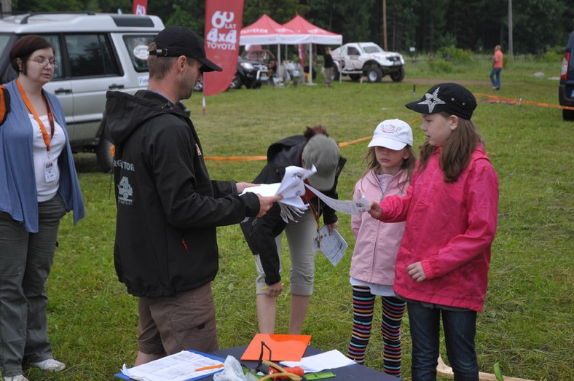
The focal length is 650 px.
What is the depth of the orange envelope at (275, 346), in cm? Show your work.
Opposite edges: (240, 359), (311, 336)
Physical size ≈ 30.3 cm
Size in the image = √((311 - 240)² + (359 - 336)²) = 75 px
Depth = focal length · physical size / size in the image = 650 · 30.3 / 75 = 262.6 cm
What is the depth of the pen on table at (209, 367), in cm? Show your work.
Opposite edges: (195, 371), (223, 365)
Physical size ≈ 11.0 cm
Size in the image = √((223 - 195)² + (371 - 365)²) = 29 px
Depth = focal length · physical size / size in the image = 650 · 11.0 / 29 = 246.6 cm
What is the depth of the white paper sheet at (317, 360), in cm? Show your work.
Opposite edges: (280, 362), (355, 363)
Physical size ≈ 29.7 cm
Size in the image = √((355 - 280)² + (363 - 362)²) = 75 px
Depth = focal length · physical size / size in the image = 650 · 29.7 / 75 = 257.4 cm
